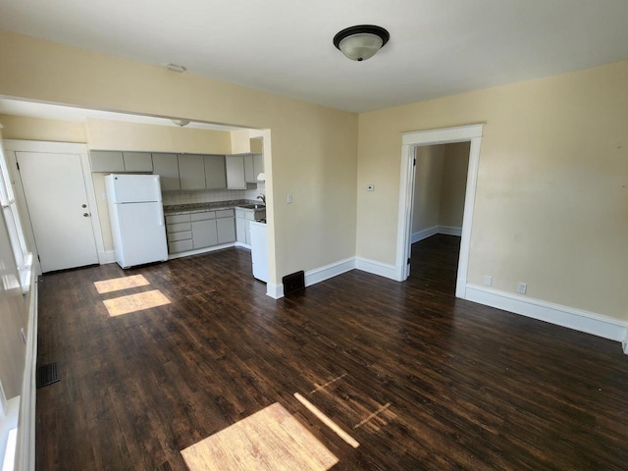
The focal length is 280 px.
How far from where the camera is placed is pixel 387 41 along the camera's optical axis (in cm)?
192

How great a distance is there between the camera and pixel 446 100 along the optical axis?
3.35 meters

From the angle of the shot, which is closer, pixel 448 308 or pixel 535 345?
pixel 535 345

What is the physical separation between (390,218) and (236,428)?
325cm

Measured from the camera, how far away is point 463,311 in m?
3.25

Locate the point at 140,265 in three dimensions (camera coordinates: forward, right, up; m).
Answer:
(5.03, -3.12, -0.54)

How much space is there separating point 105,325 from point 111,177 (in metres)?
2.67

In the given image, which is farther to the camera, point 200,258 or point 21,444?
point 200,258

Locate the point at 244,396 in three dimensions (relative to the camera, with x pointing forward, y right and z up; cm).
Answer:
(203, -50, -117)

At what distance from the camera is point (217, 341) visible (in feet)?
8.87

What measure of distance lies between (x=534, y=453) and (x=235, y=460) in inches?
66.8

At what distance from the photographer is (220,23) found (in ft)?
5.63

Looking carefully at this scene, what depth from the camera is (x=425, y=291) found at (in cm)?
380

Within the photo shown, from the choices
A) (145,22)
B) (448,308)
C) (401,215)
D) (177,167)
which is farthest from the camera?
(177,167)

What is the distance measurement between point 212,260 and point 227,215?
117 centimetres

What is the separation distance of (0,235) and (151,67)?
1732 millimetres

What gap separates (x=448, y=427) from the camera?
5.79 ft

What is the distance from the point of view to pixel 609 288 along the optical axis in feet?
8.62

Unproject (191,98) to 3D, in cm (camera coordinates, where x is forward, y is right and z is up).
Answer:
(258, -113, 127)

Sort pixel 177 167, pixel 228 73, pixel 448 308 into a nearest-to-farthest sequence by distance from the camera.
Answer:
1. pixel 228 73
2. pixel 448 308
3. pixel 177 167

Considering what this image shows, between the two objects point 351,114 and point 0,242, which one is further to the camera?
point 351,114

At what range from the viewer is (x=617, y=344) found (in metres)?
2.58

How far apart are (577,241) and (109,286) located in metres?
5.81
